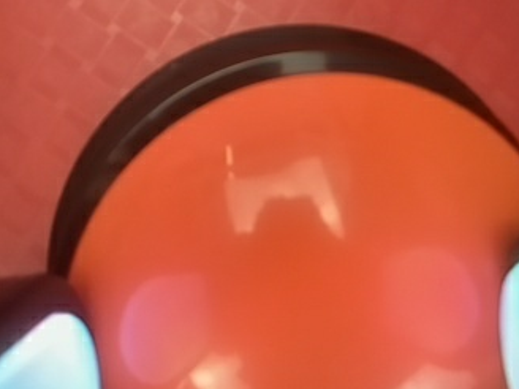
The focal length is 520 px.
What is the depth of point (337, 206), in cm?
6.6
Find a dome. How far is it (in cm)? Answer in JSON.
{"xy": [291, 226], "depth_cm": 6.5}
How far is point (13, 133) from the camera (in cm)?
8.9
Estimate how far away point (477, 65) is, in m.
0.100
